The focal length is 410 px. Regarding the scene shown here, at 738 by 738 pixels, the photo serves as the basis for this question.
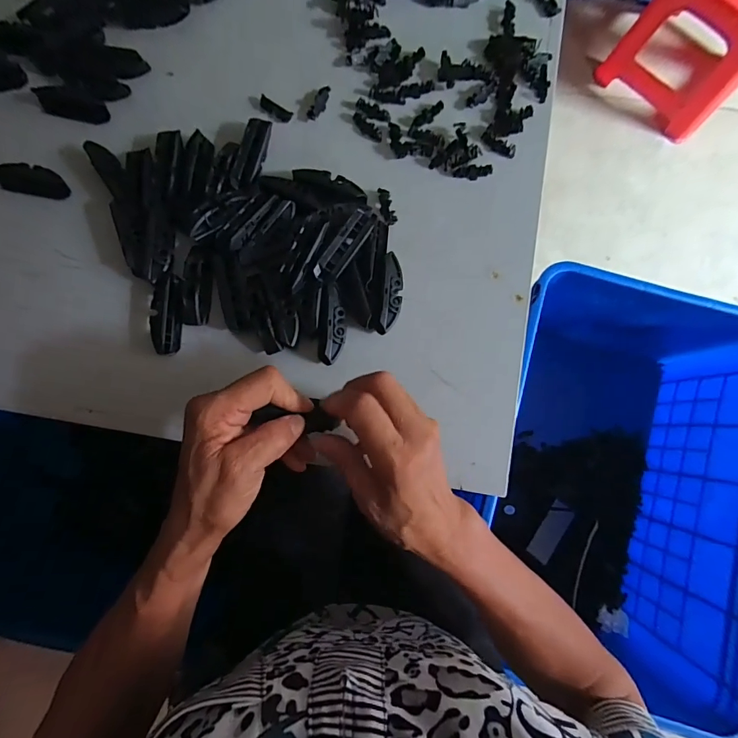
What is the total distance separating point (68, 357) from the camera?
1.187 ft

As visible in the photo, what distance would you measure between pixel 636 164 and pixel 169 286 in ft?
3.755

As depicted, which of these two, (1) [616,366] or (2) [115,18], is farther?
(1) [616,366]

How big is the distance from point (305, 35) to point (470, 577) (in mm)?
510

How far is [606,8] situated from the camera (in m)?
1.117

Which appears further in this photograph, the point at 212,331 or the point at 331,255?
the point at 212,331

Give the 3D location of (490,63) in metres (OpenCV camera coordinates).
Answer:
(0.118, -0.298, 0.401)

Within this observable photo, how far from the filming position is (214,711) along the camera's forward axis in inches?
8.68

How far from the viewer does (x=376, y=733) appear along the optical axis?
0.693 feet

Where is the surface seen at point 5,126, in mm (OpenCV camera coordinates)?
(-349, -233, 396)

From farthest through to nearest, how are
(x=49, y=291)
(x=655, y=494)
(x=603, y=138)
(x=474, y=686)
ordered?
(x=603, y=138) → (x=655, y=494) → (x=49, y=291) → (x=474, y=686)

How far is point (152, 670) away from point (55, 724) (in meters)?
0.060

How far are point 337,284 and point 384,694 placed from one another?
0.931ft

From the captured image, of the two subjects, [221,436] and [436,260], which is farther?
[436,260]

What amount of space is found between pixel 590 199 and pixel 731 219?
328 millimetres

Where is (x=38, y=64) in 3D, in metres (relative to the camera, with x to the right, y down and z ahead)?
(-0.319, -0.294, 0.399)

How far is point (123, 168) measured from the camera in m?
0.376

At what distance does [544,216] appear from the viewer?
1023 mm

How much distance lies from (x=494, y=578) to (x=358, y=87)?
0.449 m

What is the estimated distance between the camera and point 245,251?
0.359m

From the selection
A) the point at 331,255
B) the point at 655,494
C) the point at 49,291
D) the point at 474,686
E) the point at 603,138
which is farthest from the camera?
the point at 603,138

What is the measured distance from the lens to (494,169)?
38.7cm

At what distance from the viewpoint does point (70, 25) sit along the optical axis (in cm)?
40.2
